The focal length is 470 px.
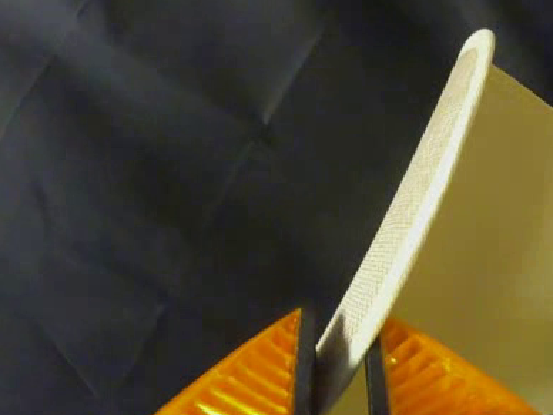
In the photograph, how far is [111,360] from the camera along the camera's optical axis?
28.86 inches

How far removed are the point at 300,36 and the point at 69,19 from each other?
38.0cm

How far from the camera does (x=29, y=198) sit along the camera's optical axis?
67.3 cm

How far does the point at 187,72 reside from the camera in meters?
0.681

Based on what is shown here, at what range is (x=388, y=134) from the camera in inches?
28.98

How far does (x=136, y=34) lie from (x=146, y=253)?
38.8 centimetres

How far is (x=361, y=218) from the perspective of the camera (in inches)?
29.71

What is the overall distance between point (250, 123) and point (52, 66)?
1.107ft

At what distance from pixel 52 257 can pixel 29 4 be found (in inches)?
18.40

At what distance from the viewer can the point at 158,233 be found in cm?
71.3

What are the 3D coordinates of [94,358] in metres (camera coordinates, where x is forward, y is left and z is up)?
(0.728, 0.313, -0.309)

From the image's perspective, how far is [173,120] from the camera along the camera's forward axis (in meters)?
0.690

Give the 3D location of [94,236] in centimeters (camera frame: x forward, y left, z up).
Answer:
(69.9, 28.4, -6.1)

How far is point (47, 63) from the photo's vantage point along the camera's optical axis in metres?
0.647

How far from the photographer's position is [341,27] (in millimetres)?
692

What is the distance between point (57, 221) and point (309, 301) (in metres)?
0.429

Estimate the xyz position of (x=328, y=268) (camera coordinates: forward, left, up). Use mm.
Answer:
(762, -83, -117)

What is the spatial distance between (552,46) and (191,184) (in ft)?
2.384
